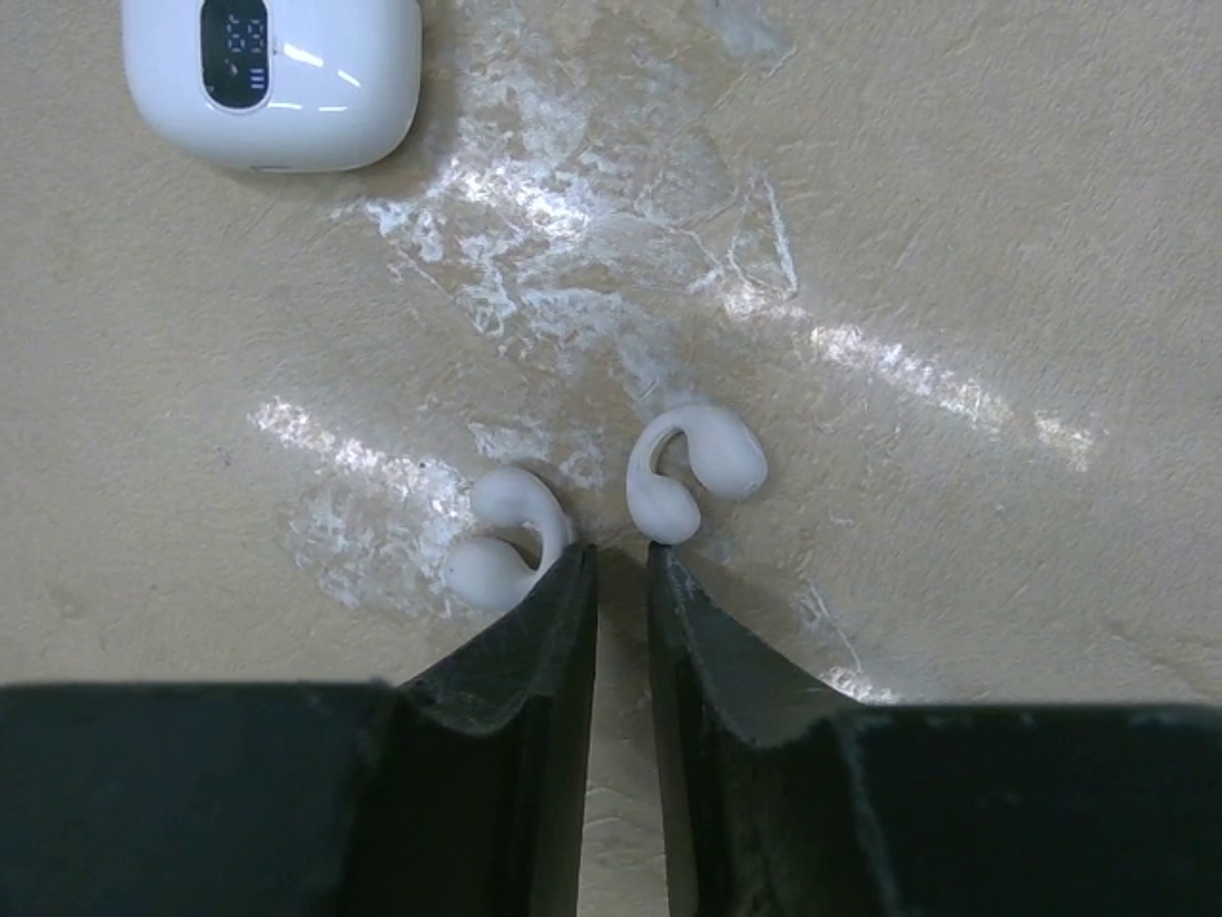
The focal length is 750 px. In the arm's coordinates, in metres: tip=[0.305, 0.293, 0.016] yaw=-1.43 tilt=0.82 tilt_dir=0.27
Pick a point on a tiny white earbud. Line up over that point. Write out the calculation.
Tiny white earbud: at (728, 459)
Going straight down, the gripper lands at: (621, 557)
Error right in the image ≈ 0.021 m
Error up in the image ≈ 0.020 m
Image right, in the arm's axes = (cos(yaw), sin(yaw)) = (cos(-1.43), sin(-1.43)) = (0.140, -0.990)
Image up, in the arm's axes = (-sin(yaw), cos(yaw)) = (0.990, 0.140)
Move = error right · image right + error up · image up = 0.021 · (0.140, -0.990) + 0.020 · (0.990, 0.140) = (0.023, -0.018) m
Target = tip + move = (0.305, 0.293) + (0.023, -0.018) = (0.328, 0.275) m
Length of the move = √(0.023² + (-0.018)²) = 0.029 m
Already lined up (within 0.02 m)? 0.029 ≥ 0.02, so no
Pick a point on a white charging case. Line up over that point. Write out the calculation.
White charging case: at (252, 85)
Going straight down, the gripper lands at: (621, 557)
Error right in the image ≈ -0.061 m
Error up in the image ≈ 0.084 m
Image right, in the arm's axes = (cos(yaw), sin(yaw)) = (cos(-1.43), sin(-1.43)) = (0.140, -0.990)
Image up, in the arm's axes = (-sin(yaw), cos(yaw)) = (0.990, 0.140)
Move = error right · image right + error up · image up = -0.061 · (0.140, -0.990) + 0.084 · (0.990, 0.140) = (0.075, 0.072) m
Target = tip + move = (0.305, 0.293) + (0.075, 0.072) = (0.380, 0.365) m
Length of the move = √(0.075² + 0.072²) = 0.104 m
Already lined up (within 0.02 m)? 0.104 ≥ 0.02, so no
